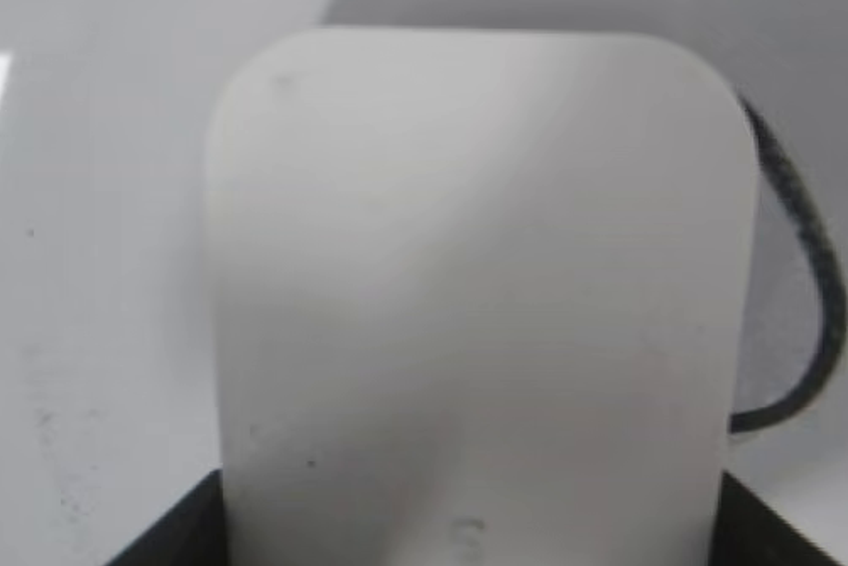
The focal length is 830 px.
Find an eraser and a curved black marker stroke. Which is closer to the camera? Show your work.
Eraser: pixel (467, 313), depth ≈ 9.4 cm
Curved black marker stroke: pixel (835, 301), depth ≈ 13.2 cm
Depths: 9.4 < 13.2
Answer: eraser
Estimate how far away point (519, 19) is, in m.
0.12
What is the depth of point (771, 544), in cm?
9.4
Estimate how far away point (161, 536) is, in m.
0.10
